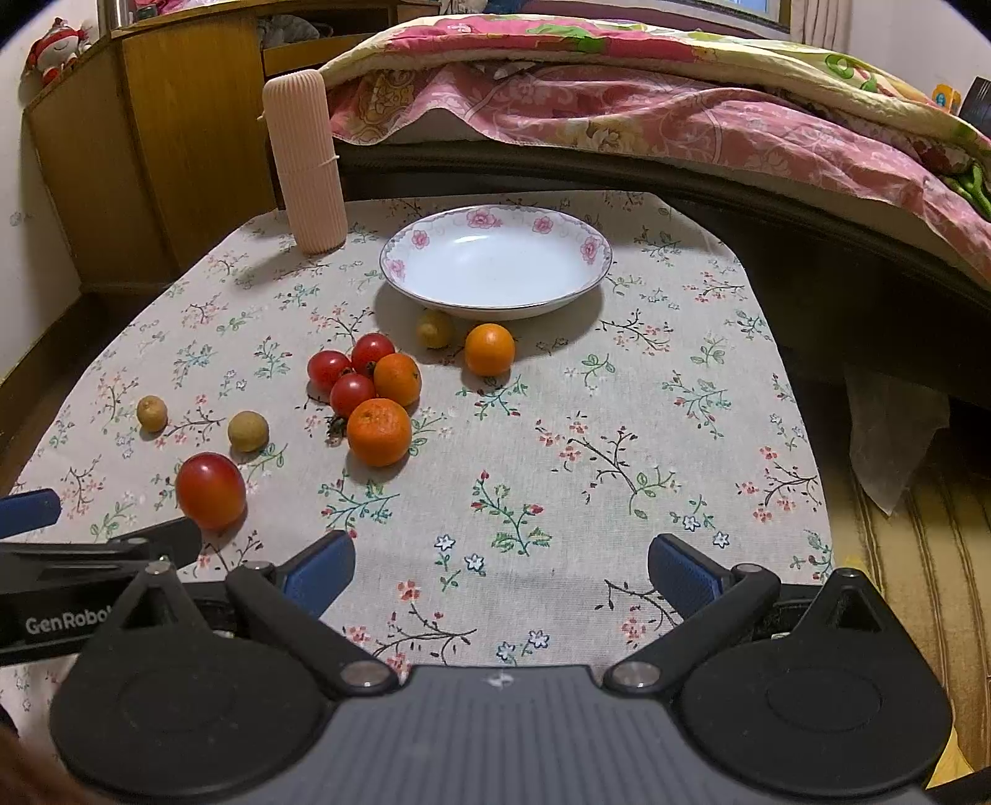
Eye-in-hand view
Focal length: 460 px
In the actual world, the yellowish longan near (434, 329) is how far from the pink quilt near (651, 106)?
(1) 6.0 inches
(2) 44.3 inches
(3) 22.7 inches
(4) 11.6 inches
Answer: (4)
What's the z-distance of the large red tomato from the camera?
(1) 15.9 inches
(2) 31.6 inches
(3) 8.0 inches
Answer: (3)
Determine whether the orange is narrower than 2 inches.
(1) No
(2) Yes
Answer: (2)
Is the tall ribbed pink container or is the orange the farther one from the camera?
(1) the tall ribbed pink container
(2) the orange
Answer: (1)
